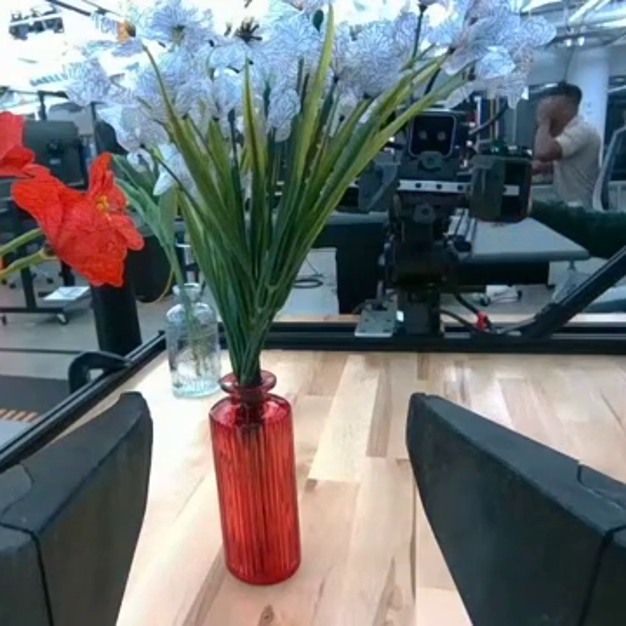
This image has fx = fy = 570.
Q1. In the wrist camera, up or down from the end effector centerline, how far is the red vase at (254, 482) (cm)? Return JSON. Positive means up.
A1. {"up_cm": -16.1}

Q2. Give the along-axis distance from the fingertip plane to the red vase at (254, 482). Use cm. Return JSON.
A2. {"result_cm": 20.0}

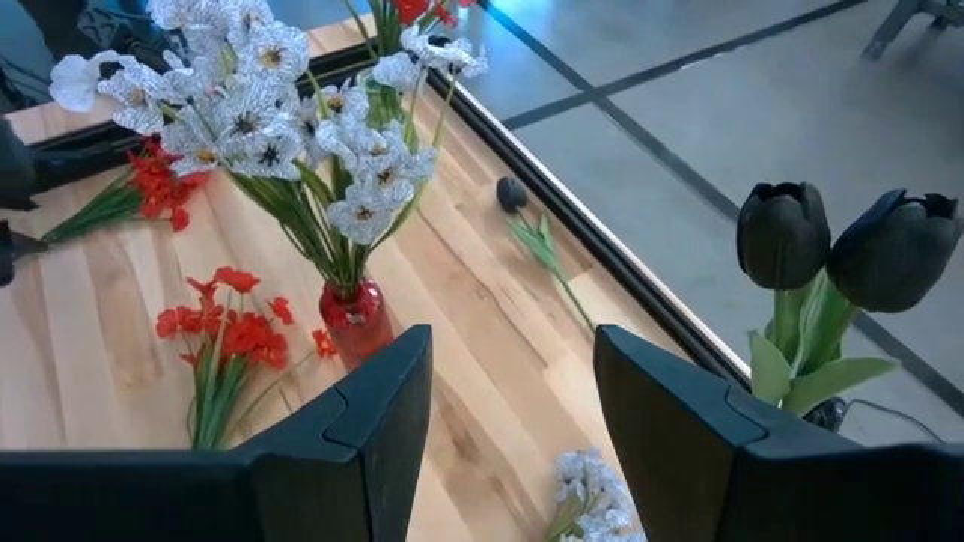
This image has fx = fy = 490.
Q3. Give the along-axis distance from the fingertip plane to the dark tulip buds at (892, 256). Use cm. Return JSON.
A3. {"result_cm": 7.4}

